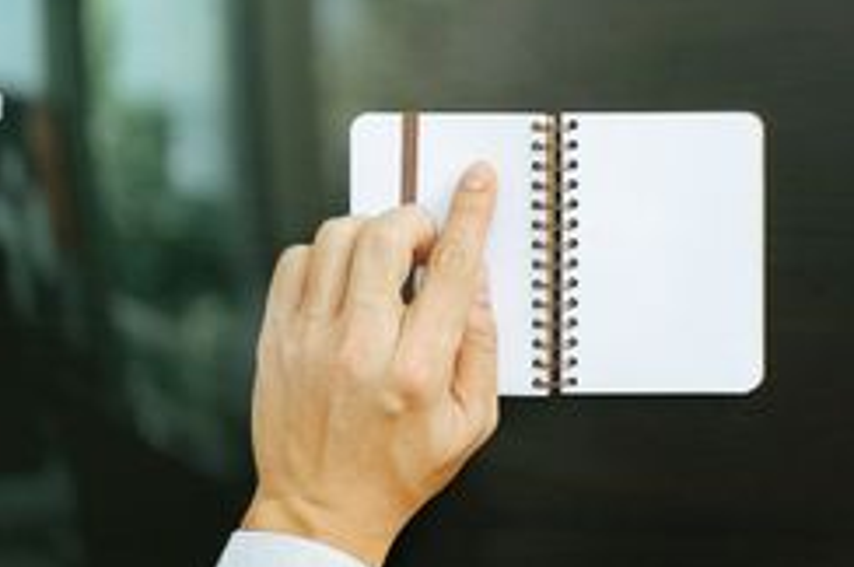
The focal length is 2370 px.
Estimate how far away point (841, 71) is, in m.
1.019
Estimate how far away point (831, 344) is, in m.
1.020
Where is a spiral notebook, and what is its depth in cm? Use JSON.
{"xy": [600, 243], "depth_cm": 101.1}
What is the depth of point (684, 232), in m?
1.014
